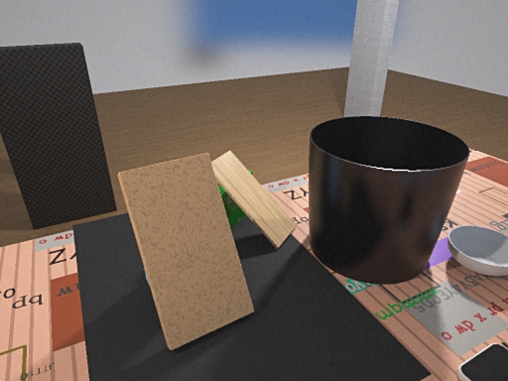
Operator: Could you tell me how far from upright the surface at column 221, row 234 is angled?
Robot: 32°
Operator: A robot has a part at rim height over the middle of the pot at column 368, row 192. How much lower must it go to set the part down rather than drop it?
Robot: 16.3 cm
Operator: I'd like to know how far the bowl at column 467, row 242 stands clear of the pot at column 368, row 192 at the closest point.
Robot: 1.7 cm
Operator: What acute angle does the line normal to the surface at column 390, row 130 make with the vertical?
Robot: 88°
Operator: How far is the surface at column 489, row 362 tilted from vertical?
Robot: 90°
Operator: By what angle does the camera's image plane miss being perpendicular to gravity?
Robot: 61°
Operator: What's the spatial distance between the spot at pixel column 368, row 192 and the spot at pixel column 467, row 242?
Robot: 23.6 cm
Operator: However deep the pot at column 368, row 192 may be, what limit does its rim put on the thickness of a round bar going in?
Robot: 18.9 cm
